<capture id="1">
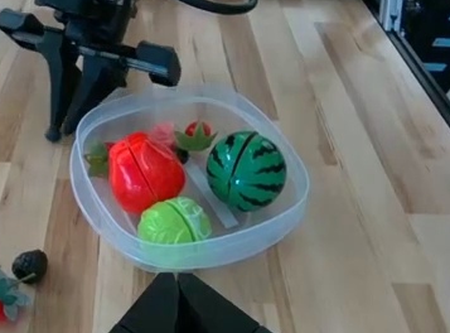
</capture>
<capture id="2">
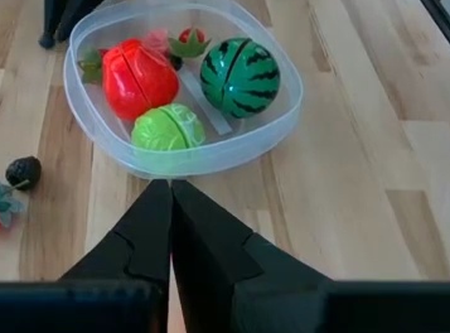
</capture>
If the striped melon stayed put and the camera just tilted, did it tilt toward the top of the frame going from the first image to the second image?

no

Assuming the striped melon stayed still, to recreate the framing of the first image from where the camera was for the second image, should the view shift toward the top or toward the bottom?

toward the top

